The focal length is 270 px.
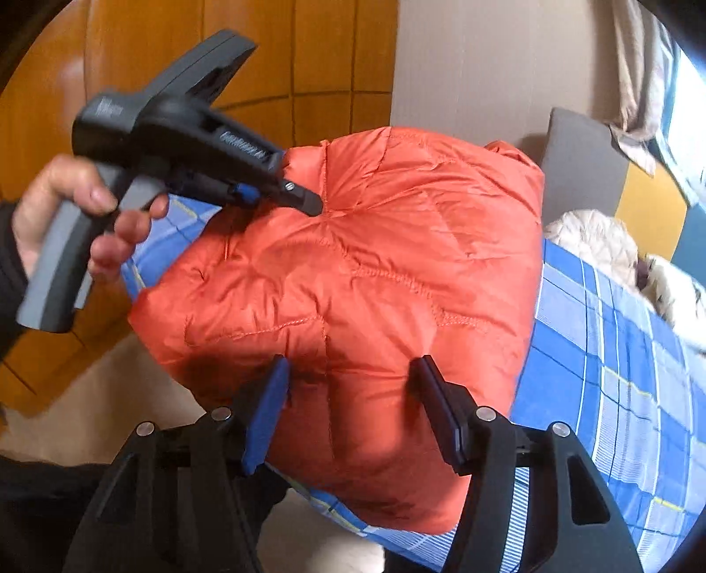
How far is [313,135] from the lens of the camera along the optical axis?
1.12 m

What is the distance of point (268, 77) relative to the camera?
77.0 centimetres

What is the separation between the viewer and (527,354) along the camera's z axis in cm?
27.5

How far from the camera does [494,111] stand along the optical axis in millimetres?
1039

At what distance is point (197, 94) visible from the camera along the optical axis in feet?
0.38

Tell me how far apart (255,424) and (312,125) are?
130.9cm

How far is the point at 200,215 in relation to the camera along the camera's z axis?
0.47m

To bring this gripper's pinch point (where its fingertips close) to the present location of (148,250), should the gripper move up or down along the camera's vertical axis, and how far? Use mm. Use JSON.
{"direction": "up", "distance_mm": 120}

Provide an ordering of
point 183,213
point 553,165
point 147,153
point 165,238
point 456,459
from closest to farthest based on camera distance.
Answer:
point 456,459 < point 147,153 < point 165,238 < point 183,213 < point 553,165

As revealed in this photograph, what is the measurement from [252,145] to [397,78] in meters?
1.69

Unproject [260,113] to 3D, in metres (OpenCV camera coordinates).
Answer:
(-0.363, -0.714, 0.857)

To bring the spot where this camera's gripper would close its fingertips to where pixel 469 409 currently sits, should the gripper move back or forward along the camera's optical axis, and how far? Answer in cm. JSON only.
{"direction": "back", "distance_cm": 5.3}

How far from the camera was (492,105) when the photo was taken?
3.353ft

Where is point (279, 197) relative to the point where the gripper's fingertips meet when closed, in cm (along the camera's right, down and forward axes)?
(-4.8, -9.9, 3.3)

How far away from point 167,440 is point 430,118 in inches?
67.90

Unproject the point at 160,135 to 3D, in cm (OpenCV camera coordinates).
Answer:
(-9.6, -8.0, 9.3)

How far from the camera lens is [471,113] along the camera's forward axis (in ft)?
3.72

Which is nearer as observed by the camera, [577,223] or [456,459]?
[456,459]

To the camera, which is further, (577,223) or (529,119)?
(529,119)

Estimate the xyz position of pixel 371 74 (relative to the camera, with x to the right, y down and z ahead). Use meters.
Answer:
(0.101, -1.198, 1.119)

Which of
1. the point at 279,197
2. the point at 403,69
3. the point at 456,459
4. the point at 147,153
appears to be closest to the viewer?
the point at 456,459

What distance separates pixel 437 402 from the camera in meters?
0.09

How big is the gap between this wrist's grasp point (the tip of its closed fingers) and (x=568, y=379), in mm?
300

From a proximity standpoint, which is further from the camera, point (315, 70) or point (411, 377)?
point (315, 70)

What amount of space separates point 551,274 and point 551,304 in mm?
86

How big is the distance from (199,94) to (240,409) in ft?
0.58

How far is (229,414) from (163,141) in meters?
0.13
